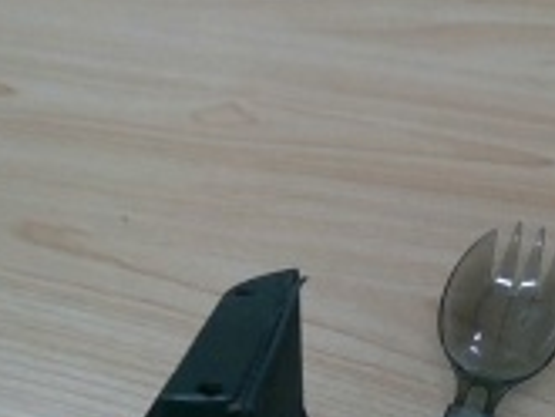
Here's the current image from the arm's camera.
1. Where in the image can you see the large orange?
Not visible.
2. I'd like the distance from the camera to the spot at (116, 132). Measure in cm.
23.6 centimeters.
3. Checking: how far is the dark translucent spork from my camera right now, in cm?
16.0 centimeters.
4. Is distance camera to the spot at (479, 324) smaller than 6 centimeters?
Nope.
